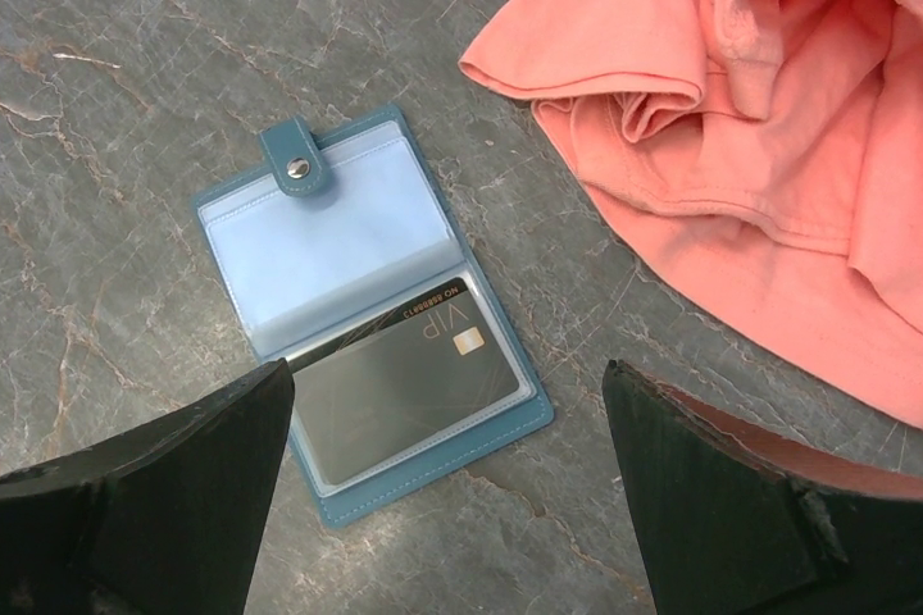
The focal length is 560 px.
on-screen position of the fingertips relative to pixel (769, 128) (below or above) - below
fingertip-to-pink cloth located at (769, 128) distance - 166mm
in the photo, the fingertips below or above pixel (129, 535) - above
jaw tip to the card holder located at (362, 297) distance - 93mm
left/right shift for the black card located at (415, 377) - left 13mm
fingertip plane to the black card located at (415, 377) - 40mm
